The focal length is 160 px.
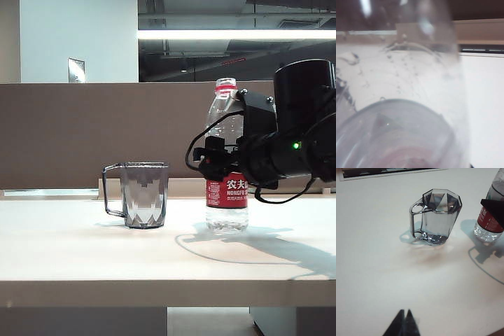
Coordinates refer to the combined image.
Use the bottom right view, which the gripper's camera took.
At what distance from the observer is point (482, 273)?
340 millimetres

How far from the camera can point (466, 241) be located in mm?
394

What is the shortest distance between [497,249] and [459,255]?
0.099 m

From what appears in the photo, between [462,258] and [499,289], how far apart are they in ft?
0.313

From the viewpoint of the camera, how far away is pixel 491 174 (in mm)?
631

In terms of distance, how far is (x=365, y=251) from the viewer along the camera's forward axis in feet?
1.153

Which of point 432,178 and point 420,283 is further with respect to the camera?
point 432,178

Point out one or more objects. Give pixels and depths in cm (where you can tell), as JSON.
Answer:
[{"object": "bottle", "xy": [488, 227], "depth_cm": 36.3}, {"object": "dark strip", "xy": [390, 172]}, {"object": "mug", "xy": [440, 217], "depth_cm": 30.8}]

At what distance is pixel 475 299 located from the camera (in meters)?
0.303

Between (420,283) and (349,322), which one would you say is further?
(420,283)

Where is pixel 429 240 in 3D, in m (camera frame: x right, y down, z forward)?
(0.023, -0.028, 0.372)

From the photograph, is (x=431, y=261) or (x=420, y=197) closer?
(x=431, y=261)

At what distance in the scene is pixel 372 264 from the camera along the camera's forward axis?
0.333 meters

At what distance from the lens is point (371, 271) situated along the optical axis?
0.322 meters

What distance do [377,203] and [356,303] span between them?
292 millimetres

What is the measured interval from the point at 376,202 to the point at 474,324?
39.7 cm

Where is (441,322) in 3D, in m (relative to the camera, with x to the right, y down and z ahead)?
(0.037, 0.121, 0.272)

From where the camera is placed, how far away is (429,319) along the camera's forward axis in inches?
10.76
